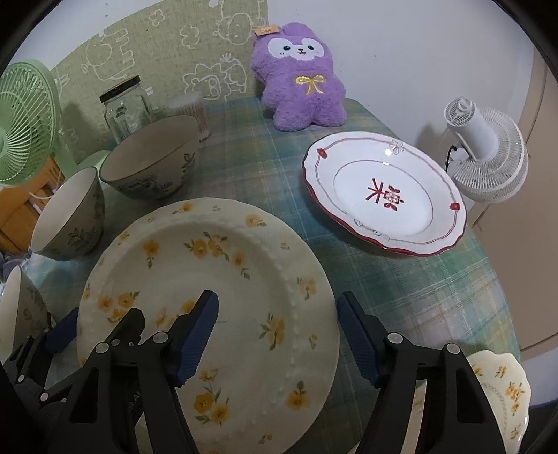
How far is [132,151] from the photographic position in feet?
0.683

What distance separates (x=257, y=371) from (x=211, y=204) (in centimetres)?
12.8

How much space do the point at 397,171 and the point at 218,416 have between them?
0.956 ft

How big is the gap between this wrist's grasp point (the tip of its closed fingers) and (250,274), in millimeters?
32

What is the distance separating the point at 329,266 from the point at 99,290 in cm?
19.6

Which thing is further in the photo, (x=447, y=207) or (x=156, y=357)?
(x=447, y=207)

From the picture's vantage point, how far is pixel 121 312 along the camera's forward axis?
13.7 cm

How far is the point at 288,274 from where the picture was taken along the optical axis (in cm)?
13.1

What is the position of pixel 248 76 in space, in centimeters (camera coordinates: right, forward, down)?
(-5.6, 32.9, -31.8)

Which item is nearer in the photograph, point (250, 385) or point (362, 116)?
point (250, 385)

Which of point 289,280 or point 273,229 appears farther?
point 273,229

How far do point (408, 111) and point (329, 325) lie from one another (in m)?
0.594

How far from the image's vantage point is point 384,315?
0.461 ft

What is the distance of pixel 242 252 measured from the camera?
6.04 inches

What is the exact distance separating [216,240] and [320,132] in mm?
231

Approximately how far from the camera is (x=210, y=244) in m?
0.163

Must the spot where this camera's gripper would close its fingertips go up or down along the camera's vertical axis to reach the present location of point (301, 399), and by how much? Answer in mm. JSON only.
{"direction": "down", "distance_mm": 45}

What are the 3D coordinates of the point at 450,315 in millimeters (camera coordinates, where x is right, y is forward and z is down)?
(148, 130, 65)

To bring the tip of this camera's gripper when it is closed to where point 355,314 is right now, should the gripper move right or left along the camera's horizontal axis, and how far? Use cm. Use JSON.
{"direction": "right", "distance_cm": 3.6}

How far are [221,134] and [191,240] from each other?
0.703 ft

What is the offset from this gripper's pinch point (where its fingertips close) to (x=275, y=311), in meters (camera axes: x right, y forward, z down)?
(-0.002, 0.000, 0.008)

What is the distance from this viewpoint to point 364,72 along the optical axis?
33.6 cm

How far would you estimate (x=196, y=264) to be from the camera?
16.3 centimetres

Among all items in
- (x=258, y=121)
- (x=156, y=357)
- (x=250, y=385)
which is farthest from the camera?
(x=258, y=121)

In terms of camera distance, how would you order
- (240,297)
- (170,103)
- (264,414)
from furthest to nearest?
(170,103), (240,297), (264,414)

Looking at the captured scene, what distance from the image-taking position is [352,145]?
0.225 metres

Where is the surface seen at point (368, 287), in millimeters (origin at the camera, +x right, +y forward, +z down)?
(71, 155, 37)
